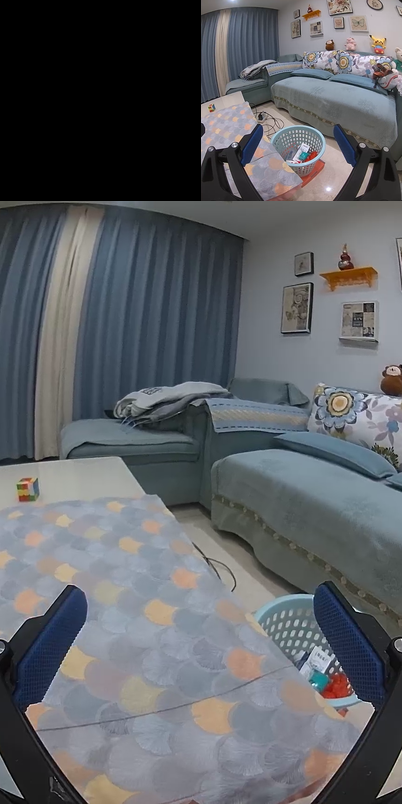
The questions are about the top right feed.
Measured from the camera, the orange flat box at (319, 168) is 0.496 metres away.
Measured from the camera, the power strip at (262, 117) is 1.124 metres away.
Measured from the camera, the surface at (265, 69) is 1.441 metres away.
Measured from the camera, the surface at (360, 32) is 0.928 metres away.
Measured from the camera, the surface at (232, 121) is 0.462 metres away.
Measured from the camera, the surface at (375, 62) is 0.776 metres away.
